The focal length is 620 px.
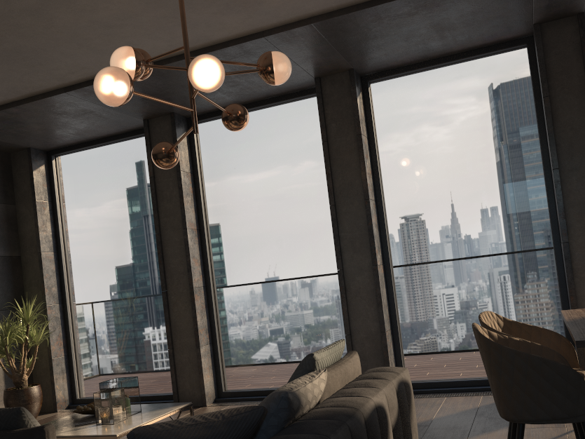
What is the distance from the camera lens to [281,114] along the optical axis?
630 cm

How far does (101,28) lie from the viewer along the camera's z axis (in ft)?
14.5

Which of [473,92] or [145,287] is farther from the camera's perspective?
[145,287]

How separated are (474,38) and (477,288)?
215 centimetres

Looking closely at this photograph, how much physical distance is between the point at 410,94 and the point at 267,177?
5.25 feet

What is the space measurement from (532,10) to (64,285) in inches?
219

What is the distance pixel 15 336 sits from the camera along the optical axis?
245 inches

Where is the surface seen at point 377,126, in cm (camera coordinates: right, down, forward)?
(81, -87, 593)

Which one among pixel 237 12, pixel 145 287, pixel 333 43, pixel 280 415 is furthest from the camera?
pixel 145 287

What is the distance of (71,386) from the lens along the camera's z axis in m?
7.04

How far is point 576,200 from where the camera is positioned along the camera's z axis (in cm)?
503

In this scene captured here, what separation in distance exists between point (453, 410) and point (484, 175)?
6.85 ft

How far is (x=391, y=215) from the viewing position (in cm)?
584

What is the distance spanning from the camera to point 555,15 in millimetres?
5062

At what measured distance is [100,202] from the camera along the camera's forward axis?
23.2 feet

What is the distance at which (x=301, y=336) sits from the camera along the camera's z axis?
610 cm

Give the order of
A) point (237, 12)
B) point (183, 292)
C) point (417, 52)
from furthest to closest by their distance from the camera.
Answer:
point (183, 292)
point (417, 52)
point (237, 12)

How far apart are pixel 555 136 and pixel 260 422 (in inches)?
152

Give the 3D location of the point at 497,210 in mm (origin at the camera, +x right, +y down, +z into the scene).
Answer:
(1807, -75, 5499)

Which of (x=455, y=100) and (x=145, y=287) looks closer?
(x=455, y=100)

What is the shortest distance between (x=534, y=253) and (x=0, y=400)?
5591 mm

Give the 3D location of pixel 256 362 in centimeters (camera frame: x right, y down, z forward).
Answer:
(-37, 147, 626)

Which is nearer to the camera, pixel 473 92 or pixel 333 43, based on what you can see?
pixel 333 43
